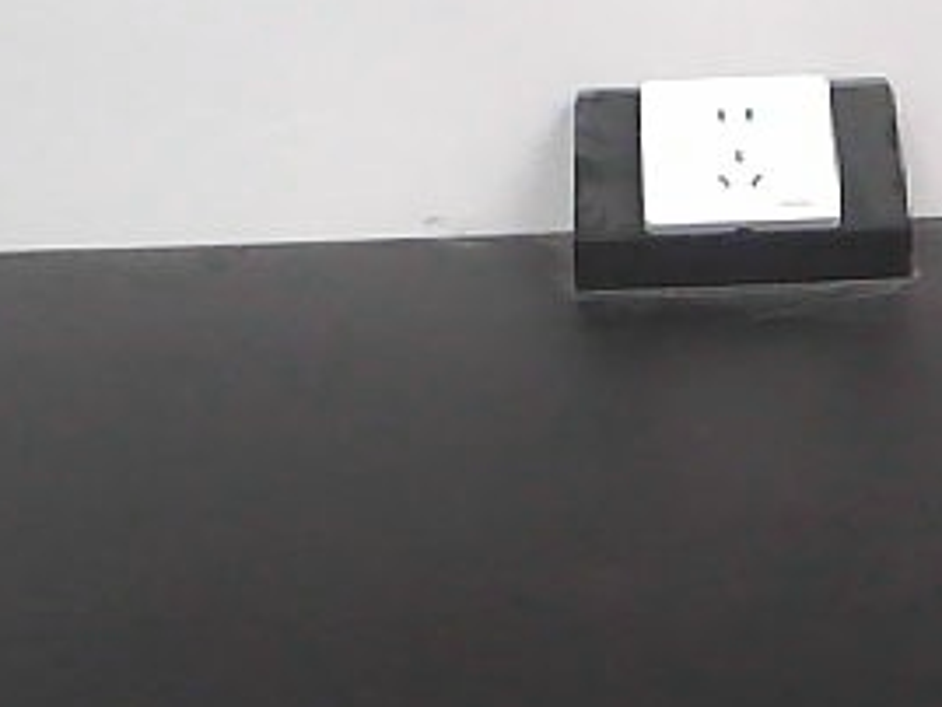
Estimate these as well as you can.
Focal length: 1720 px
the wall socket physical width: 0.085 meters.
